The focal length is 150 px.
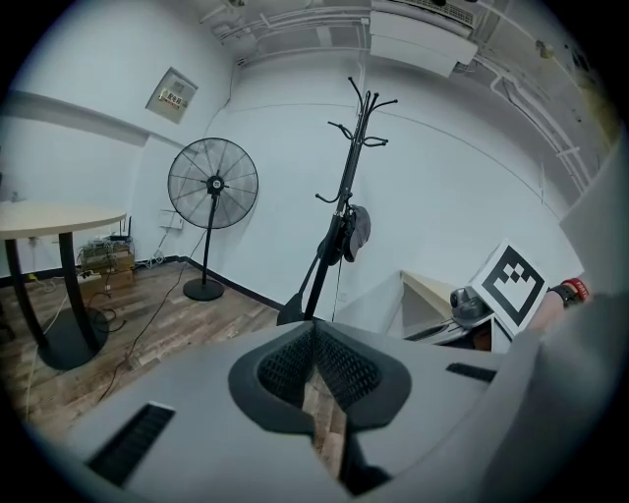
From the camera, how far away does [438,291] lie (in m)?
0.736

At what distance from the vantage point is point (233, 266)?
1.643 m

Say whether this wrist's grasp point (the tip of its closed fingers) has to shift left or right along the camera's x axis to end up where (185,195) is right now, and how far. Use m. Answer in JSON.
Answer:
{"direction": "left", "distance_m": 1.153}

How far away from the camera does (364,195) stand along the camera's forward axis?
4.222 feet

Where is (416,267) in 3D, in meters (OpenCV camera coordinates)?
(0.938, 0.177, 1.223)

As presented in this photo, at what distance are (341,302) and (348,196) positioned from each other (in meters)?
1.034

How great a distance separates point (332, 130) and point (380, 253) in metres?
1.331

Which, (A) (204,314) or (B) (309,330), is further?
(A) (204,314)

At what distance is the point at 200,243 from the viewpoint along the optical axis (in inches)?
69.86

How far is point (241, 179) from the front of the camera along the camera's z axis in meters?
1.323

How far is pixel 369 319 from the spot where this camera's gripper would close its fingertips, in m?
1.493

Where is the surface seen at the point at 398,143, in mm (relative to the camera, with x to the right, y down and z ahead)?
(821, -1026, 1176)

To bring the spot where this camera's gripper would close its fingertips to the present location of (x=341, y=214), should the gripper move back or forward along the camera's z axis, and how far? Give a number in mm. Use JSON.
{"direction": "forward", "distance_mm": 621}

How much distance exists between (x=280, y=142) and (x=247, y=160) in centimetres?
43.8

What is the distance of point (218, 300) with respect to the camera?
1.369 meters

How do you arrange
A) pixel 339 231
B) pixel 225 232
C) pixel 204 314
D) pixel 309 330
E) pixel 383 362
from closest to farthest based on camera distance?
pixel 383 362, pixel 309 330, pixel 339 231, pixel 204 314, pixel 225 232

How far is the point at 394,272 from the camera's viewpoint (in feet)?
4.166

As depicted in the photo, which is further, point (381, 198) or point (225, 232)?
point (225, 232)

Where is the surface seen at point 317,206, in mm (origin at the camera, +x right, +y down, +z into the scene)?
(33, -394, 1378)

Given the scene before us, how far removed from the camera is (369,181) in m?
1.267

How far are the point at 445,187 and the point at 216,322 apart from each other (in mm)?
2416

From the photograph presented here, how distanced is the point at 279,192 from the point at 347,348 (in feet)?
5.126

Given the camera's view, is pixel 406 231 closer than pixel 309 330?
No

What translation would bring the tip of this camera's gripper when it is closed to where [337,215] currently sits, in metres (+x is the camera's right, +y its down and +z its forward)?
(0.107, -0.217, 0.618)

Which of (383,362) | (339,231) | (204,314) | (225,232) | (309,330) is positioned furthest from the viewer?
(225,232)

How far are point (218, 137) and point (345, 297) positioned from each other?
2650mm

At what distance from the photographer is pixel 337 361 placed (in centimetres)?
7.9
